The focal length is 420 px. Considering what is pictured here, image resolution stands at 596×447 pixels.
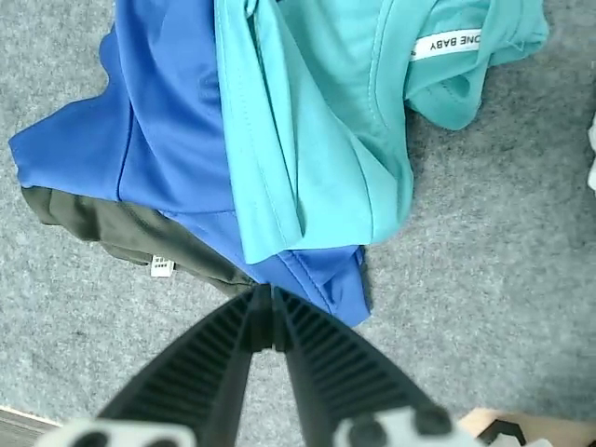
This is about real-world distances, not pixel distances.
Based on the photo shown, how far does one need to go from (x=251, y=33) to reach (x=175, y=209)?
93mm

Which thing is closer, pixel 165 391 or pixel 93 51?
pixel 165 391

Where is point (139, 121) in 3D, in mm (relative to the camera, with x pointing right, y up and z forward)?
(-74, 48, 197)

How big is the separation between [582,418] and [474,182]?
0.15m

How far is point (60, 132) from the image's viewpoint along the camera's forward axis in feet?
0.75

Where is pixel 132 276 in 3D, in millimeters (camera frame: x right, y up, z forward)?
(-113, -36, 291)

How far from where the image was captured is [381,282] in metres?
0.26

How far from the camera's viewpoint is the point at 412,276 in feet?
0.83

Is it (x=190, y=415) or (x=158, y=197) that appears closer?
(x=190, y=415)

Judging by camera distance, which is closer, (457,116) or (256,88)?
(256,88)

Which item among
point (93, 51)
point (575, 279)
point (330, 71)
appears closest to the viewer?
point (330, 71)

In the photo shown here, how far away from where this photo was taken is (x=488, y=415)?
258 mm

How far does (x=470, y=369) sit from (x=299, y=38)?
206 mm

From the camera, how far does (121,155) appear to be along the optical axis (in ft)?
0.67

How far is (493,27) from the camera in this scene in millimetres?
188

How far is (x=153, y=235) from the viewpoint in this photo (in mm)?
240

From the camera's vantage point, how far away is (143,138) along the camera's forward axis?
0.20 m

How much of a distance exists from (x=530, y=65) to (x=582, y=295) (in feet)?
0.42

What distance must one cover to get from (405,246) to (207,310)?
0.14 meters

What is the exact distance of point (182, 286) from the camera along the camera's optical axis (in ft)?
0.93

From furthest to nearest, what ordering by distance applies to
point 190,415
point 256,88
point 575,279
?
point 575,279 → point 256,88 → point 190,415

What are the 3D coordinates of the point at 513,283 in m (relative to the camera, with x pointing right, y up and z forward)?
(0.123, -0.034, 0.240)

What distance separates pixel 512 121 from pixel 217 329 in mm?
201
